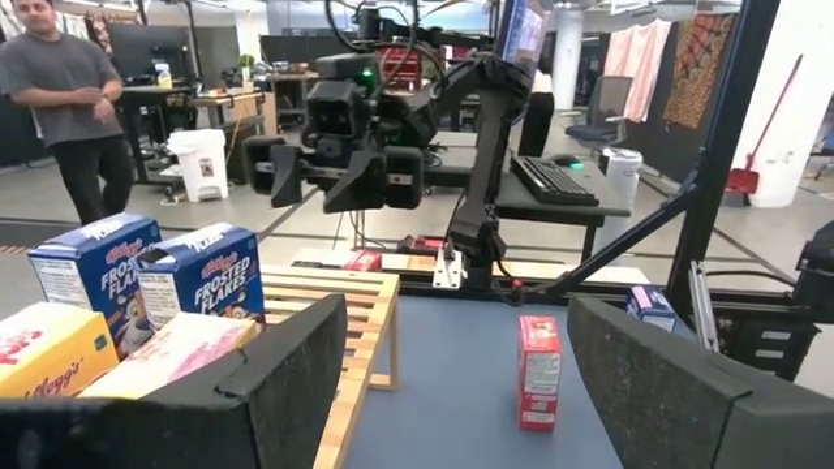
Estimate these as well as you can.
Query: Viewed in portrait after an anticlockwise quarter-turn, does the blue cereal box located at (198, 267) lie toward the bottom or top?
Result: bottom
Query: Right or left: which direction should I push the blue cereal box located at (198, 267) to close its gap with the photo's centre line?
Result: right
